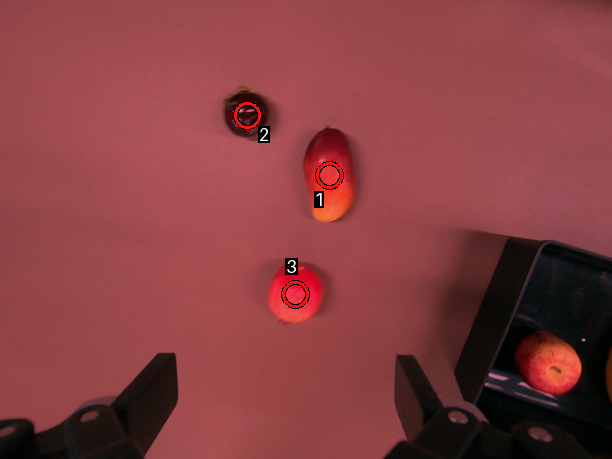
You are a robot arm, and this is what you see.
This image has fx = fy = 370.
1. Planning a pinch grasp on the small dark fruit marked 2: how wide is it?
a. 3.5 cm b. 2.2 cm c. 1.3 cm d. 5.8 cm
d
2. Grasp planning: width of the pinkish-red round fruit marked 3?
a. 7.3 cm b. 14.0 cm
a
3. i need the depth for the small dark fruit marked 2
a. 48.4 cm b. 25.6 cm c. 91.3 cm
a
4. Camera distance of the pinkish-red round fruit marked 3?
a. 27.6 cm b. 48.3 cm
b
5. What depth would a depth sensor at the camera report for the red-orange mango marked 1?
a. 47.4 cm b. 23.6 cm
a
